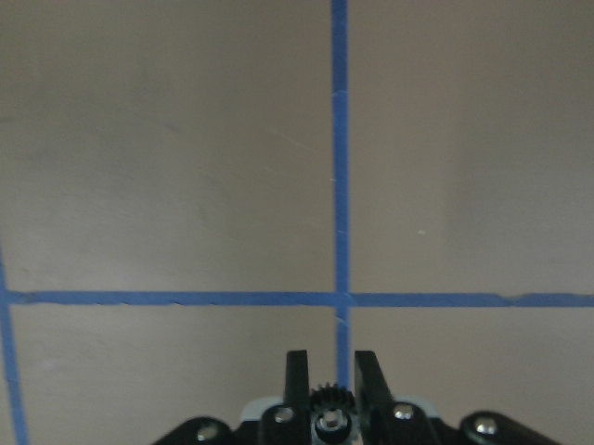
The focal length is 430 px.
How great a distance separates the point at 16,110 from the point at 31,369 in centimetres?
18.2

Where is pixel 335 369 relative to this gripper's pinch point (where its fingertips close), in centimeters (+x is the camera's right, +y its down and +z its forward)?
(1.4, 4.7, 14.6)

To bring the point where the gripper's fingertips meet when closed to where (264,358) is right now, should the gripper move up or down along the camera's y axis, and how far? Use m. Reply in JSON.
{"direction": "down", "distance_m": 0.039}

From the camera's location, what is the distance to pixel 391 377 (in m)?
0.307

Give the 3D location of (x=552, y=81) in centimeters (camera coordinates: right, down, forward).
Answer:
(16.0, -8.9, 27.1)

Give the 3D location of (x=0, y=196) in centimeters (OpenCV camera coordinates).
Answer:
(-20.2, -1.8, 29.0)

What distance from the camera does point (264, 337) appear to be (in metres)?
0.303

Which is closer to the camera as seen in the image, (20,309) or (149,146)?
(149,146)

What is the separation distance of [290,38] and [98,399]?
0.285 m

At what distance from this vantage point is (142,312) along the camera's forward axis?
302mm

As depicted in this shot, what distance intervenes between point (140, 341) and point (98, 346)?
0.100ft

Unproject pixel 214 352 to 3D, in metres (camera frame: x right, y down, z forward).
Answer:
(-0.060, 0.092, 0.306)

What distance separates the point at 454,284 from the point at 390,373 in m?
0.078

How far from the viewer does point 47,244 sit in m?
0.295

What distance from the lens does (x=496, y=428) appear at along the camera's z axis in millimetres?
102

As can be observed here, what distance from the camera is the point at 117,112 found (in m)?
0.280

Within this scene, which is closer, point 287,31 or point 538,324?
point 287,31

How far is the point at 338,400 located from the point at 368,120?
7.17 inches

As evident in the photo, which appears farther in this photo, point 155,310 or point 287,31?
point 155,310

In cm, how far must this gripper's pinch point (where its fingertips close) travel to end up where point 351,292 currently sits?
13.9

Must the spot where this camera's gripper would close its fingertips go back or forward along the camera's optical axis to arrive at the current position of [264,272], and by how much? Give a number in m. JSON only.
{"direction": "forward", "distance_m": 0.135}

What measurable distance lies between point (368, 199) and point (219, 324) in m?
0.135

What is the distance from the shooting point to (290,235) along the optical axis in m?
0.291

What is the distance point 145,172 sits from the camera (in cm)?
28.6

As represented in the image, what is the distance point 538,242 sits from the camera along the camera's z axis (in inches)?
11.37
